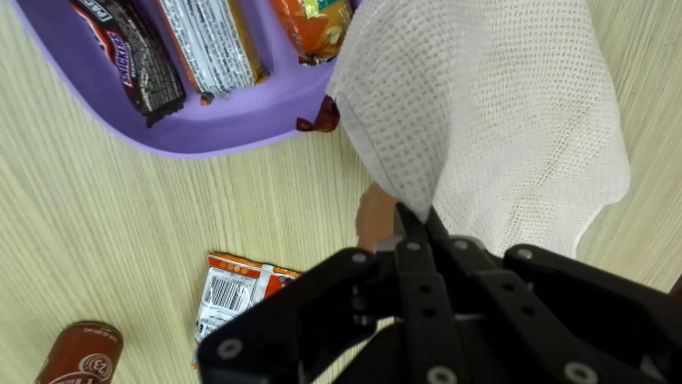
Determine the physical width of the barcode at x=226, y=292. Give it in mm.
32 millimeters
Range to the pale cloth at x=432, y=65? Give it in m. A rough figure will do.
0.15 meters
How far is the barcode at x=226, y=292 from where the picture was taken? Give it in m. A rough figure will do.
0.34 meters
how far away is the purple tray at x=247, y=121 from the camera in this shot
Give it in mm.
274 millimeters
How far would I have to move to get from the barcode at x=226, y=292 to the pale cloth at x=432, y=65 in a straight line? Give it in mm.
272 millimeters
